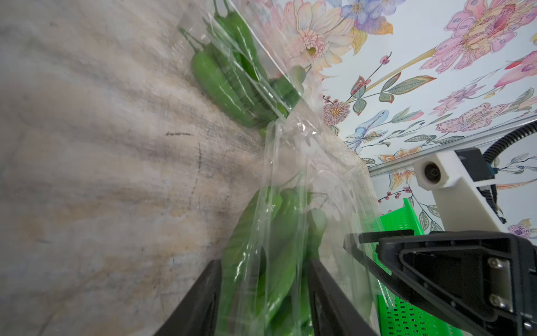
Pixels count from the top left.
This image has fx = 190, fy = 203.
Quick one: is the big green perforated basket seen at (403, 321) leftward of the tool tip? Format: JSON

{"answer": false}

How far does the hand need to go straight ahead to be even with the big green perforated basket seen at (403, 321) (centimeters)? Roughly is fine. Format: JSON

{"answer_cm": 11}

